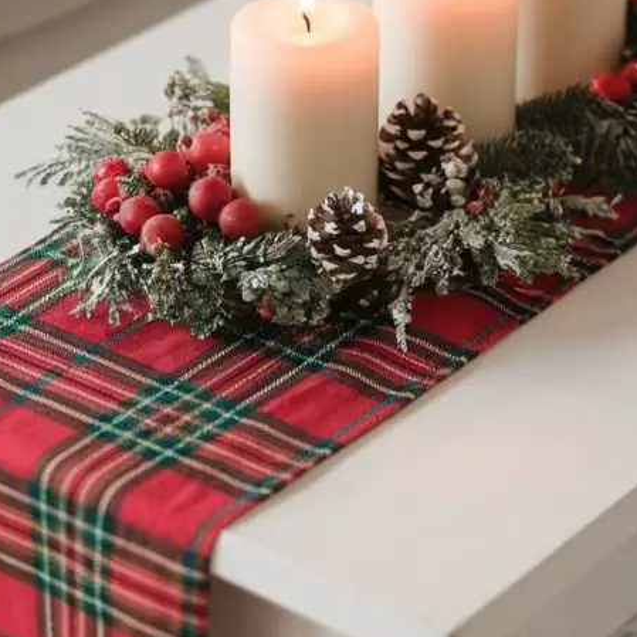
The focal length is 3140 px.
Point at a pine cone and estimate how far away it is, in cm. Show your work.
Pixel: (417, 146)
Opposite edges: (389, 200), (437, 104)
Apparent span = sqrt((437 - 389)^2 + (200 - 104)^2) = 107 px
Real span ≈ 4.9 cm
Distance from the camera = focal length * real span / apparent span = 3140 * 4.9 / 107 = 143.8 cm
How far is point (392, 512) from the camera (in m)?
1.279
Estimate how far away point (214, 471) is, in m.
1.298
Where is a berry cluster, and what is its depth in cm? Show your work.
Pixel: (178, 192)
Opposite edges: (91, 200), (256, 203)
Apparent span = sqrt((256 - 91)^2 + (203 - 200)^2) = 165 px
Real span ≈ 7.4 cm
Distance from the camera = focal length * real span / apparent span = 3140 * 7.4 / 165 = 140.8 cm
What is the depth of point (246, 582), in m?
1.261
